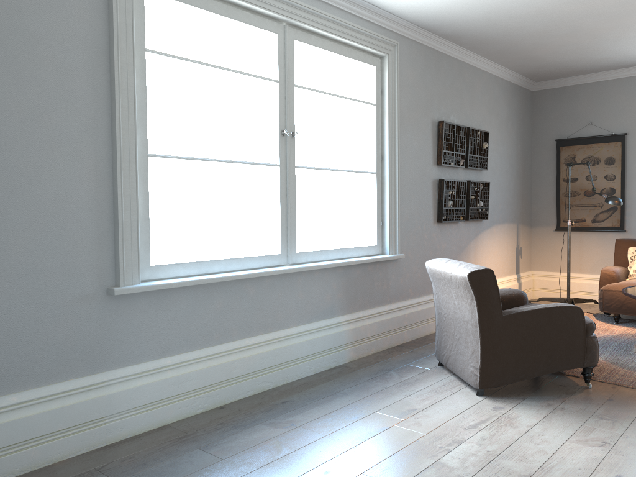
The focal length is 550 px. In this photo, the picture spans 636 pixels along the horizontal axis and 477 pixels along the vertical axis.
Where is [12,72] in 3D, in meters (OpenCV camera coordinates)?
(-1.33, -0.71, 2.41)

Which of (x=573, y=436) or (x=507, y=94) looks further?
(x=507, y=94)

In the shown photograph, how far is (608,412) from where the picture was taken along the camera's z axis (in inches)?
122

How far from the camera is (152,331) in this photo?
9.69 ft

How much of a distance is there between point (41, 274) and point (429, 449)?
1988mm

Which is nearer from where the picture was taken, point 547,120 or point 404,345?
point 404,345

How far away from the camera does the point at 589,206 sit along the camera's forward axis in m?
6.60

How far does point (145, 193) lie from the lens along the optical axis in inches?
116

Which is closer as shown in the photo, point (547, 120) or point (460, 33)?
point (460, 33)

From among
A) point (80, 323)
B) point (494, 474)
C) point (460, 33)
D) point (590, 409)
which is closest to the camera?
point (494, 474)

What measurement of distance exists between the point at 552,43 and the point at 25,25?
15.3 ft

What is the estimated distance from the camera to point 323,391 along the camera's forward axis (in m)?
3.50

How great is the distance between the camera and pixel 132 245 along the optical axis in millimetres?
2839

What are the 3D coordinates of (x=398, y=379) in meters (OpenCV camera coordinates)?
(0.55, 0.98, 3.75)

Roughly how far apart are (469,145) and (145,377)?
4.01m

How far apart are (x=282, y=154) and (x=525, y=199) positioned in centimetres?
427

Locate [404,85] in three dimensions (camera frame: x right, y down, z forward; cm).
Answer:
(75, -130, 477)

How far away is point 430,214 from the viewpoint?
16.9ft

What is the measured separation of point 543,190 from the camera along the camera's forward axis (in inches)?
275

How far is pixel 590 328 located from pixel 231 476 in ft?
7.81

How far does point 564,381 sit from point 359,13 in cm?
304

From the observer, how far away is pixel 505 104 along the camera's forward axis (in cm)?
641

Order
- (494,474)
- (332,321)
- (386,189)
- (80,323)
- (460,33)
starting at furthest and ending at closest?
(460,33), (386,189), (332,321), (80,323), (494,474)
